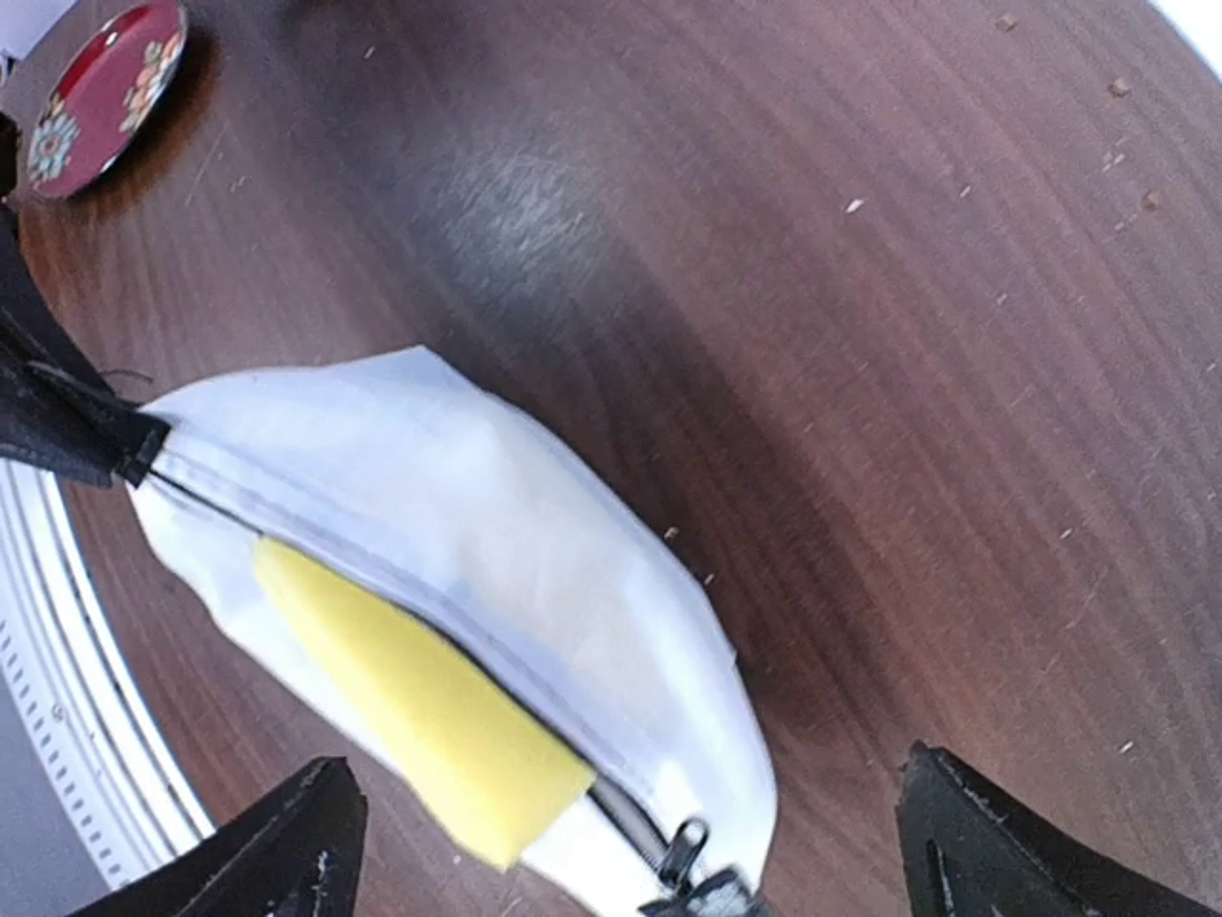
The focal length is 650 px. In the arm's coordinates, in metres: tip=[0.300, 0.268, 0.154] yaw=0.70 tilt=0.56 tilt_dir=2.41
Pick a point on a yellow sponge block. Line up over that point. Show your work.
Yellow sponge block: at (482, 763)
Where the gripper would land: (649, 723)
Gap right in the image ≈ -0.034 m
Gap up in the image ≈ -0.004 m
Image right, in the arm's axes = (cos(yaw), sin(yaw)) = (cos(0.70), sin(0.70)) = (0.765, 0.644)
Image up, in the arm's axes = (-sin(yaw), cos(yaw)) = (-0.644, 0.765)
Move = gap right * image right + gap up * image up = -0.034 * (0.765, 0.644) + (-0.004) * (-0.644, 0.765) = (-0.023, -0.025) m
New position = tip + move = (0.300, 0.268) + (-0.023, -0.025) = (0.277, 0.243) m
Distance to move = sqrt((-0.023)^2 + (-0.025)^2) = 0.034 m
Lined up before moving (within 0.02 m)? 0.034 >= 0.02, so no
